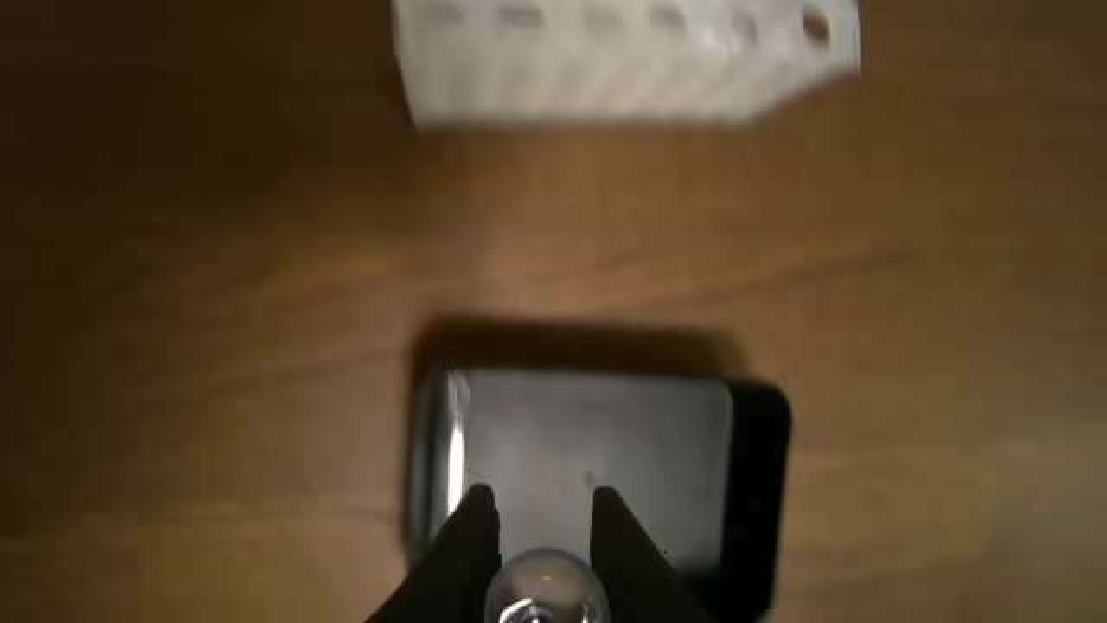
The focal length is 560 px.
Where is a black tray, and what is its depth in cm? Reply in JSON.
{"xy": [749, 494], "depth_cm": 30.3}
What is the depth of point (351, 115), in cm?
27.9
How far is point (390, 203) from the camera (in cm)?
28.5
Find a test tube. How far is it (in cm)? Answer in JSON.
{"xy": [545, 585], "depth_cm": 6.7}
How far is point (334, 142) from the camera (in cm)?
27.8
